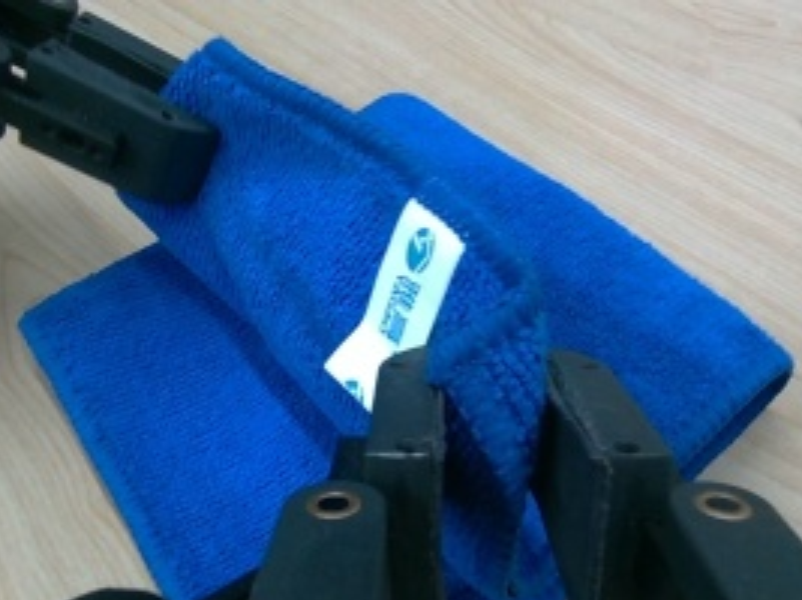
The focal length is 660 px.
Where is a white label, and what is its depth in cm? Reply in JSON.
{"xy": [425, 247], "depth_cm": 9.9}
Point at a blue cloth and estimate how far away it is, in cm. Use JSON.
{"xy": [181, 343], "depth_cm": 17.6}
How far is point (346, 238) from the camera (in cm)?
11.7
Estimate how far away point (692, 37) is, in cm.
26.4
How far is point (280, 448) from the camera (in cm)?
15.6
